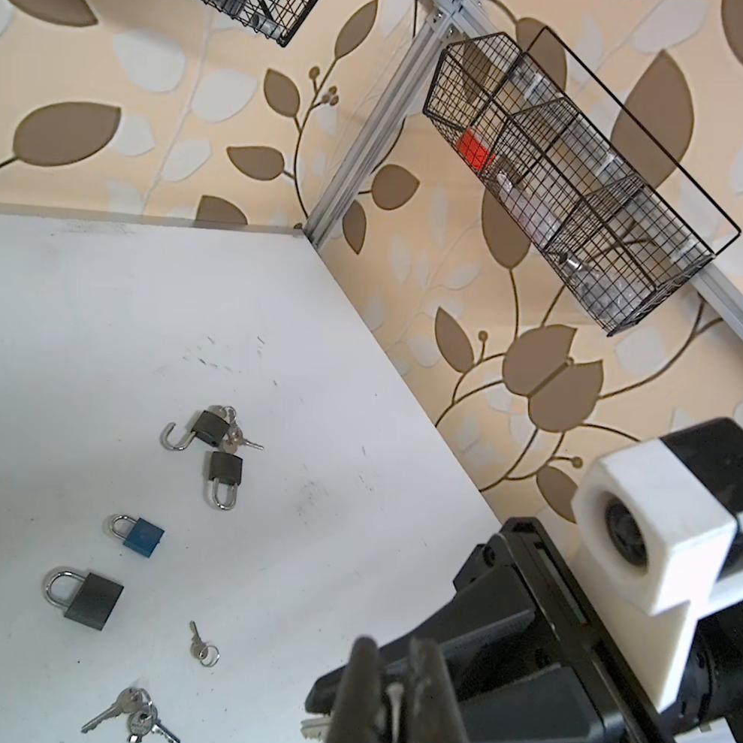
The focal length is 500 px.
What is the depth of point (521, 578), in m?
0.185
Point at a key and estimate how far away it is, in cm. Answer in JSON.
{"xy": [133, 698], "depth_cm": 36.8}
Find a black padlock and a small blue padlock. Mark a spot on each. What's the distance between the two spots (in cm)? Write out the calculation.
Black padlock: at (88, 607), depth ≈ 37.6 cm
Small blue padlock: at (143, 535), depth ≈ 42.9 cm
Gap across the image ≈ 3.9 cm
Depth gap = 42.9 - 37.6 = 5.3 cm
Straight-line distance = √(gap across the image² + depth gap²) = √(3.9² + 5.3²) = 6.6 cm
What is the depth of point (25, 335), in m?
0.481
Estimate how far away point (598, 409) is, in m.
0.724
